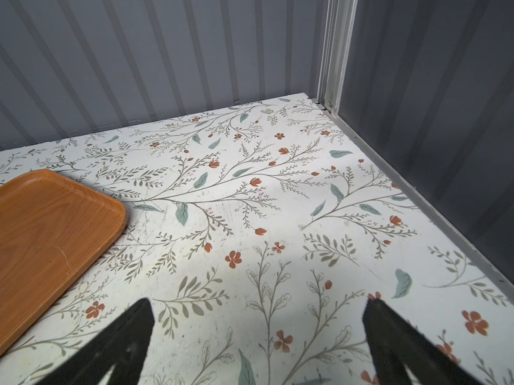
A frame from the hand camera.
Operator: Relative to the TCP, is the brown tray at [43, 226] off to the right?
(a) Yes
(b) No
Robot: b
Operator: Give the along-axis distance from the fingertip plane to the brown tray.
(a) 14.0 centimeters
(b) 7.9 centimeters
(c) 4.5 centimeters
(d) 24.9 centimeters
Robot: a
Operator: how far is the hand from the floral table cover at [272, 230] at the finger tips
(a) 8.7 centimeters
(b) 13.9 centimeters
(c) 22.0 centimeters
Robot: b
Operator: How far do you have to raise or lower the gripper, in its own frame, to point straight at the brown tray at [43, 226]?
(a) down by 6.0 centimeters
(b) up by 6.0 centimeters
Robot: a
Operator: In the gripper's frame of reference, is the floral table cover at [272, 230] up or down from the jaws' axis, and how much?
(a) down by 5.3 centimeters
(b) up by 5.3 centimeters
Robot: a
